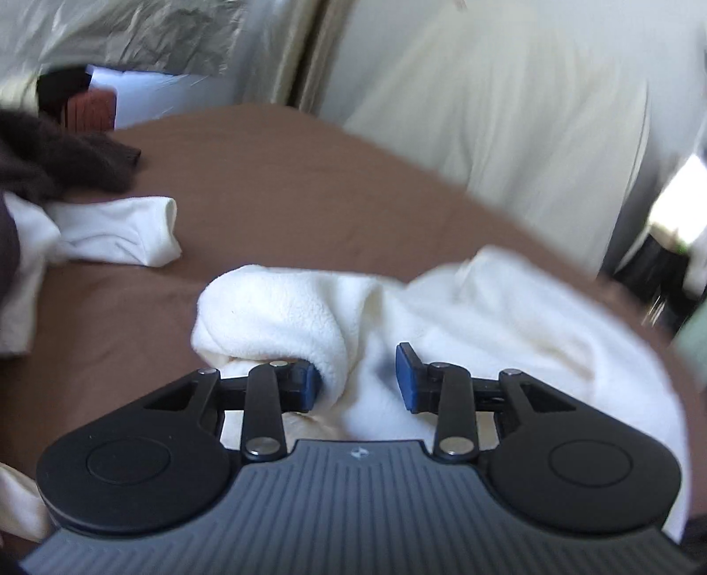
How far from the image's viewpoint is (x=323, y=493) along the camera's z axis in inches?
1.92

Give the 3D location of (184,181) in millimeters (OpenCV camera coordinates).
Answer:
(-228, -131, 376)

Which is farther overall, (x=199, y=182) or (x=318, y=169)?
(x=318, y=169)

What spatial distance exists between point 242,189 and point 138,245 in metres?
0.186

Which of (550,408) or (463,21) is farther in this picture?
(463,21)

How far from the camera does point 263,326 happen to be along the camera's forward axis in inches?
5.15

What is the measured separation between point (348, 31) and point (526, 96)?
78.1cm

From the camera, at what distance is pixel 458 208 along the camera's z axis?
1.704ft

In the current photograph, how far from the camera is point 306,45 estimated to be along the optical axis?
97.8 cm

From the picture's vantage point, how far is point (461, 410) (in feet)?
0.248

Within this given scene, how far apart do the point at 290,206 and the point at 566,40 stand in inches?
33.79

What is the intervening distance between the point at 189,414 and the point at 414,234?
0.371 m

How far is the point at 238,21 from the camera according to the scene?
763 millimetres

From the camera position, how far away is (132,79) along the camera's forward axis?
583 millimetres

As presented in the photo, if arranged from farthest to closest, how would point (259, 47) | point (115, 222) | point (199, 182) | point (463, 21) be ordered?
point (259, 47) → point (463, 21) → point (199, 182) → point (115, 222)

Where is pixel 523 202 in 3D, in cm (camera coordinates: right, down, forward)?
(42.8, -20.7, 77.3)

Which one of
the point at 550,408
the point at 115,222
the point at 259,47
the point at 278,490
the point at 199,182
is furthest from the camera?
the point at 259,47

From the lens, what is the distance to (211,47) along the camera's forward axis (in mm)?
759

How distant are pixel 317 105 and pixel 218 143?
0.854 m

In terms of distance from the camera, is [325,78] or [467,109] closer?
[467,109]

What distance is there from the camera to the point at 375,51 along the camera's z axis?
103.4cm

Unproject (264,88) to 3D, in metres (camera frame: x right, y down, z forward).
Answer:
(-0.328, -0.668, 0.972)

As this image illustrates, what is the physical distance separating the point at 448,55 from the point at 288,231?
719mm
